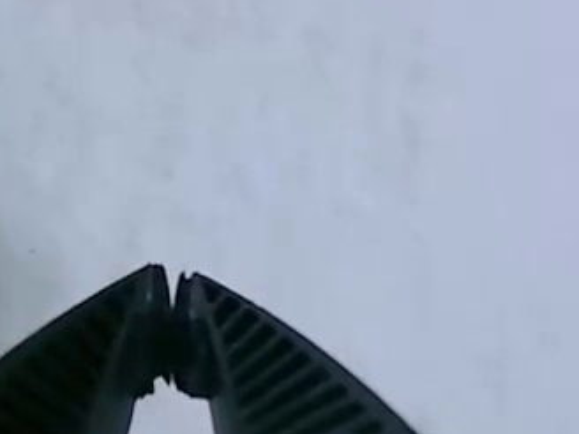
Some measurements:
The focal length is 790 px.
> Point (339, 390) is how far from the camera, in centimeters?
10.5 cm
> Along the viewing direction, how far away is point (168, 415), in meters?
0.161 m
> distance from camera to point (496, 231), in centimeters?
20.8 cm
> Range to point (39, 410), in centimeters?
9.8 cm
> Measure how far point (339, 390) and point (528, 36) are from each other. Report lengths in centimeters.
16.1 cm
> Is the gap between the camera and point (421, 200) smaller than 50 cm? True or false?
True
